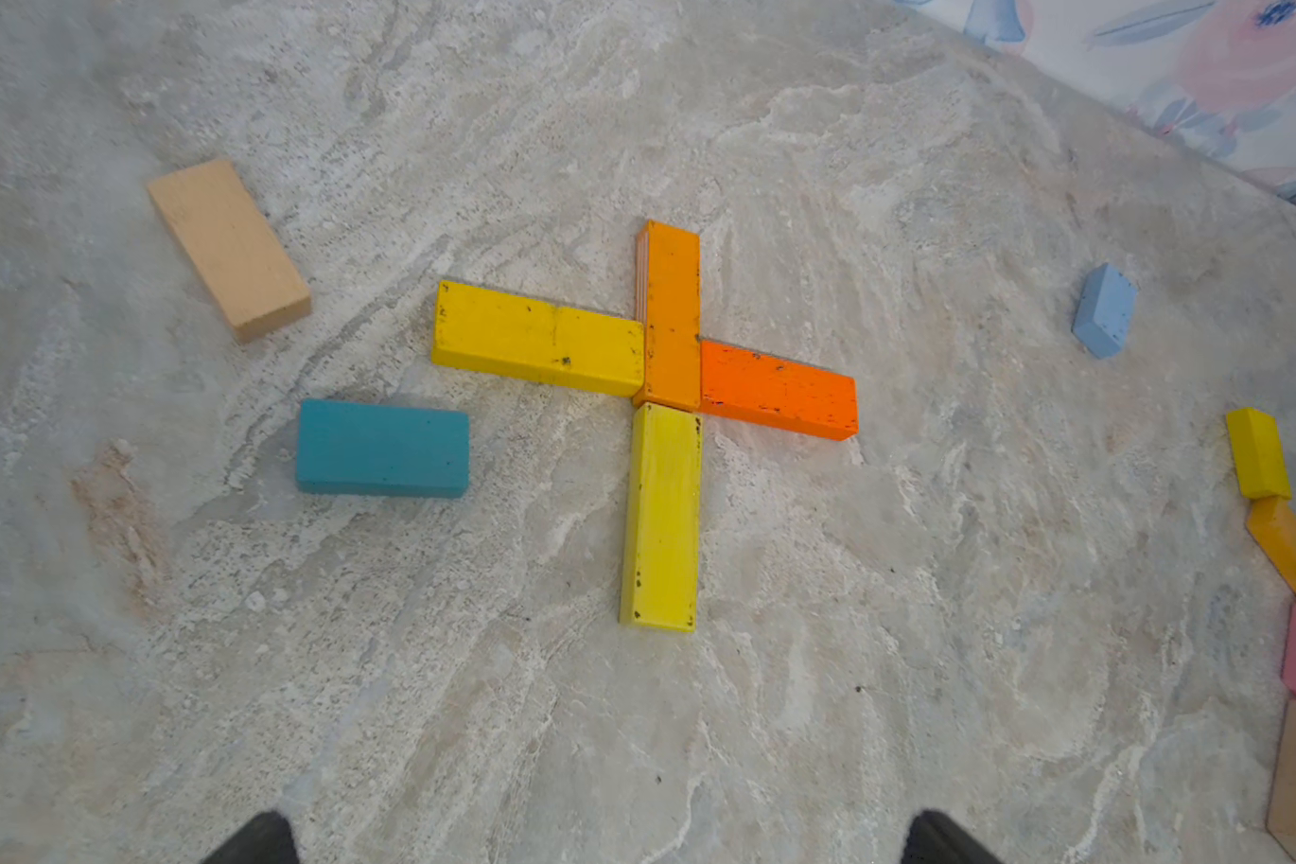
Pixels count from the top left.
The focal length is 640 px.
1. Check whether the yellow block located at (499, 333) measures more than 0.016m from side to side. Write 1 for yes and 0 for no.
1
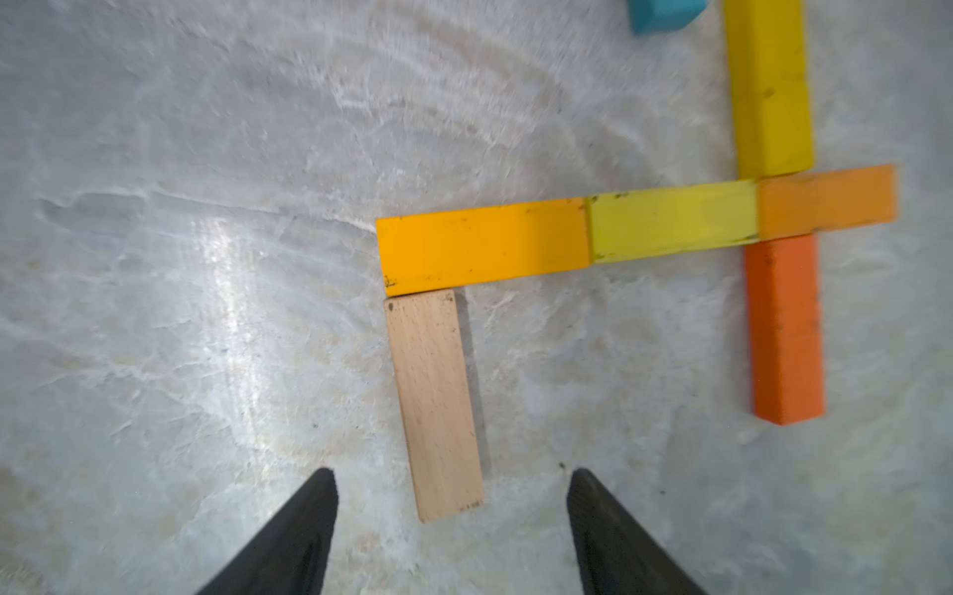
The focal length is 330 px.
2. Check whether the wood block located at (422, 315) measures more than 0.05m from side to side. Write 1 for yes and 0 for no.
0
